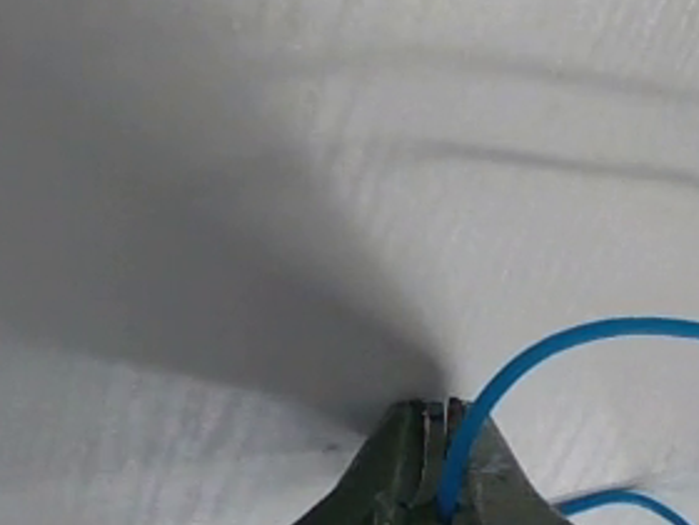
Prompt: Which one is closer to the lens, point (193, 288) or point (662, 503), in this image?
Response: Point (193, 288), it seems.

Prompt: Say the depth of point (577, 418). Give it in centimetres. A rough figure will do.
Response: I'd say 16cm.

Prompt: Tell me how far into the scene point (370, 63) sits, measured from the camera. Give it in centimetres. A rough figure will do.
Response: Estimated at 11cm.

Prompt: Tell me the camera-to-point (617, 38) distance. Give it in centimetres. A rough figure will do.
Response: Approximately 12cm.

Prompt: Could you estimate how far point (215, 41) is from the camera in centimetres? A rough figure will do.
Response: I'd estimate 11cm.

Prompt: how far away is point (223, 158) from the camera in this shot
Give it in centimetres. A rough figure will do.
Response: Depth: 12cm.

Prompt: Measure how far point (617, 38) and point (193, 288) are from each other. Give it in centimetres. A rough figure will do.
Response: Best guess: 6cm.

